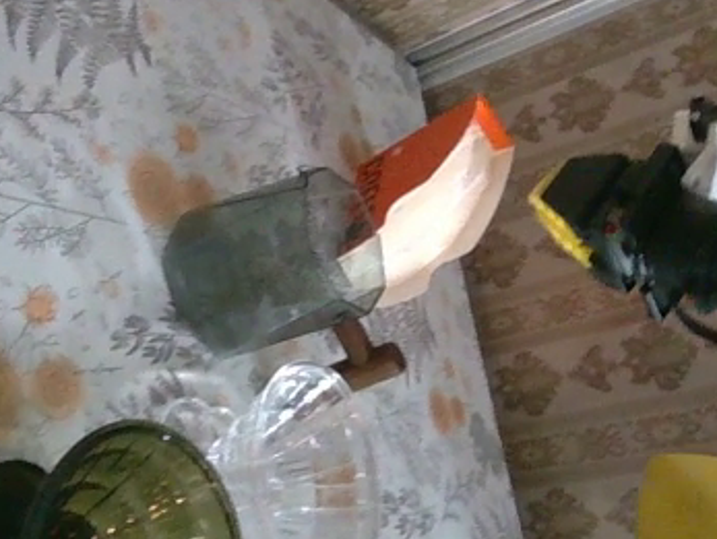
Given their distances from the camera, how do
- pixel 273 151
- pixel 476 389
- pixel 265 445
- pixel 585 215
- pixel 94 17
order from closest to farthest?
1. pixel 265 445
2. pixel 94 17
3. pixel 585 215
4. pixel 273 151
5. pixel 476 389

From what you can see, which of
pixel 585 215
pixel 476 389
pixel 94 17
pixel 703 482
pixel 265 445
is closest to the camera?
pixel 703 482

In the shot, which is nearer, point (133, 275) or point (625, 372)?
point (133, 275)

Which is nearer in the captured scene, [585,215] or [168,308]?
[168,308]

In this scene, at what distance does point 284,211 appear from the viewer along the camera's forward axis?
42.1 cm

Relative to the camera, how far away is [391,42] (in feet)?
3.133

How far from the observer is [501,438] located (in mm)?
900

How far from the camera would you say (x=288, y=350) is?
53.9 centimetres

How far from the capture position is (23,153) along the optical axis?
14.82 inches

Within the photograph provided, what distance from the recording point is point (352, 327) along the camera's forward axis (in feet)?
1.518

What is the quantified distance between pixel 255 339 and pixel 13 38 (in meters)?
0.207

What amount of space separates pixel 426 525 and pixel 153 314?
319mm

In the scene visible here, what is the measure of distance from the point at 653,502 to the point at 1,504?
275mm

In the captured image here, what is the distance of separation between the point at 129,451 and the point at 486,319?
0.674 metres

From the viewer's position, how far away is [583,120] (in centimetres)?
90.5

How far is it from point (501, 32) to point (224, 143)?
1.671 ft

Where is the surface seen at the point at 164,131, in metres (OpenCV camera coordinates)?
(-0.120, -0.085, 0.483)

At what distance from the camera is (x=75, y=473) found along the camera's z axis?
0.914 ft

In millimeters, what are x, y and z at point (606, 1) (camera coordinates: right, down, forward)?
(273, -298, 895)

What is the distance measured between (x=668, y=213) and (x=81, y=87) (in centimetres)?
33.9

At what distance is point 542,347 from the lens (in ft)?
2.926

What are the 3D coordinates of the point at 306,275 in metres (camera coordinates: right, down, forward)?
(-0.027, 0.003, 0.415)

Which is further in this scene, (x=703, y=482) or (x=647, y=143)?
(x=647, y=143)
